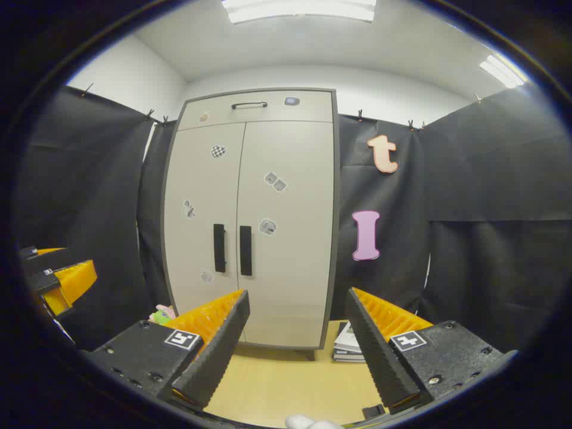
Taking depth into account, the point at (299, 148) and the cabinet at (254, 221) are 10.0 inches apart.
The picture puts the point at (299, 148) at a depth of 19.4 inches.
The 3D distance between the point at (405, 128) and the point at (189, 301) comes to 64.4 inches.
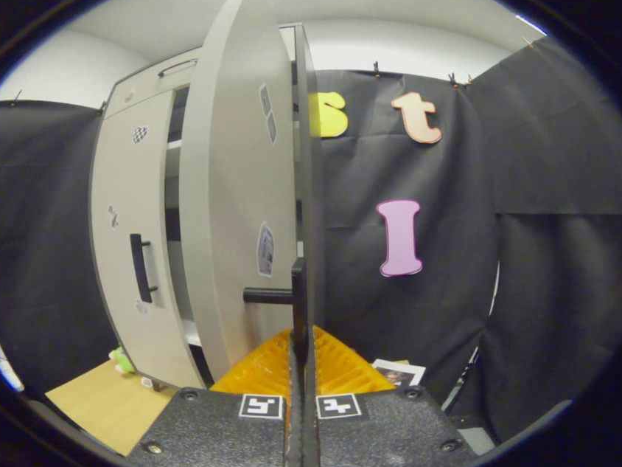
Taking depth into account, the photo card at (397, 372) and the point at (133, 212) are 32.4 inches apart.
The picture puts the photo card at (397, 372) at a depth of 22.0 inches.
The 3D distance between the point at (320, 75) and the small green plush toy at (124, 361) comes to 60.3 inches.
